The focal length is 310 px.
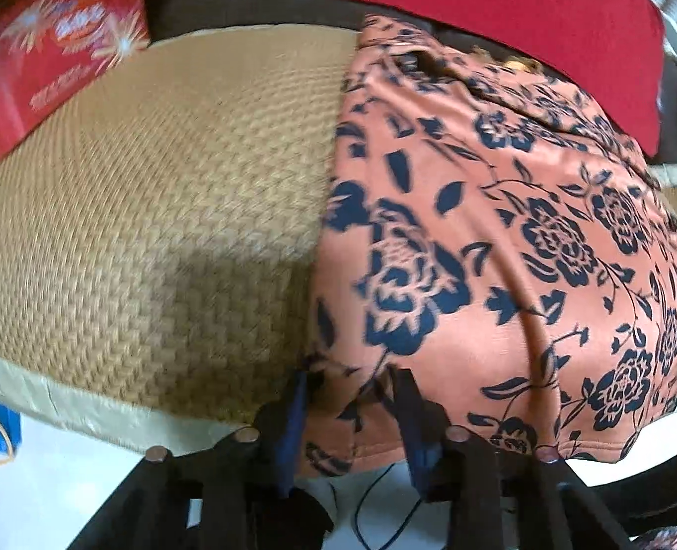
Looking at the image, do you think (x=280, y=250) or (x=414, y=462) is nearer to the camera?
(x=414, y=462)

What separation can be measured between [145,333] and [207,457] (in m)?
0.047

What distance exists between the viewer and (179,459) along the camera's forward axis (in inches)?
2.45

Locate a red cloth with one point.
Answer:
(498, 17)

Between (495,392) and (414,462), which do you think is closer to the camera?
(414,462)

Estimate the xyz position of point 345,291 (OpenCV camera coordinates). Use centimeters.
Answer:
(0.2, 0.6, 10.8)

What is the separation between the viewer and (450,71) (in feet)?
0.668

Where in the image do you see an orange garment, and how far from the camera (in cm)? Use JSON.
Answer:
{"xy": [498, 255], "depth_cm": 12.7}

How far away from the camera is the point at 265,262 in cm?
10.2

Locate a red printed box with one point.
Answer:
(41, 57)

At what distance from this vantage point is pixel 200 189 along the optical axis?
10.3 centimetres

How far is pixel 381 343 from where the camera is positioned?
0.106 meters

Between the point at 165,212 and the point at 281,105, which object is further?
the point at 281,105

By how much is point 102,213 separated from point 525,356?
189 mm

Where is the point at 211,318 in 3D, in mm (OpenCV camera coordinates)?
(-42, 14, 93)

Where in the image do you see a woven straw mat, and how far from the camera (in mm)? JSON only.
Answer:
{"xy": [150, 231], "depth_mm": 94}

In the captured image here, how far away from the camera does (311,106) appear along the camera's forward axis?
5.49 inches

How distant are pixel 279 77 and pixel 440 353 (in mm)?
170

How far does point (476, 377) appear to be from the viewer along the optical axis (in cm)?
11.1

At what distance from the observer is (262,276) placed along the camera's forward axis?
0.101 metres
